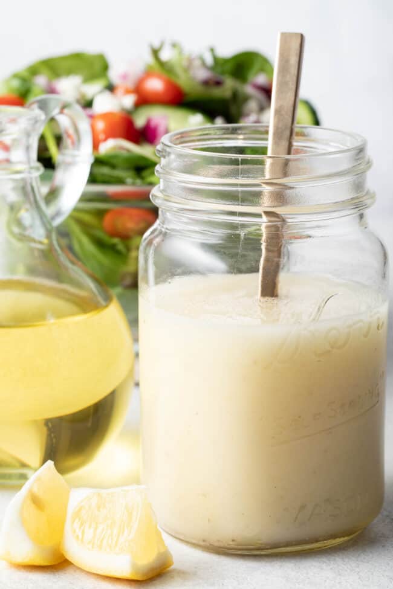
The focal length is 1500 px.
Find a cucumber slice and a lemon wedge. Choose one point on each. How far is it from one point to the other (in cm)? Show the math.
Cucumber slice: at (172, 115), depth ≈ 69.8 cm
Lemon wedge: at (115, 533), depth ≈ 45.7 cm
Gap in the image plane ≈ 15.7 cm
Depth gap = 69.8 − 45.7 = 24.1 cm
Distance = √(gap in the image plane² + depth gap²) = √(15.7² + 24.1²) = 28.8 cm
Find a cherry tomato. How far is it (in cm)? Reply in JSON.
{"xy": [127, 222], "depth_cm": 64.3}
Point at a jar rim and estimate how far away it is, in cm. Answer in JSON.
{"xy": [260, 174], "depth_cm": 47.4}
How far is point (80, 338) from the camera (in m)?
0.516
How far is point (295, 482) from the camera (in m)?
0.464
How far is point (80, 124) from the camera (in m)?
0.550
